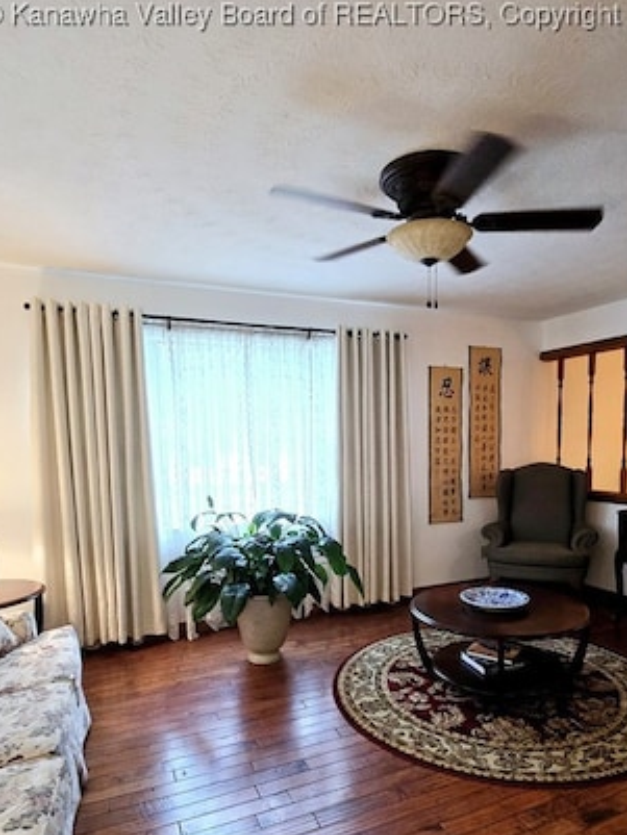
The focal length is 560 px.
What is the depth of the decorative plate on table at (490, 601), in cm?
289.3
